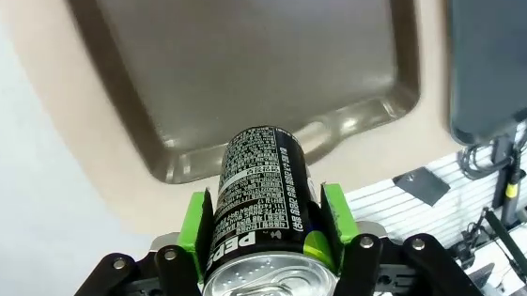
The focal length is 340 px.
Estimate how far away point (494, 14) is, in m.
0.297
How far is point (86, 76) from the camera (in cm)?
30.8
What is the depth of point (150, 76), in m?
0.312
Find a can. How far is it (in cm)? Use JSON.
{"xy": [271, 263], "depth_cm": 10.3}
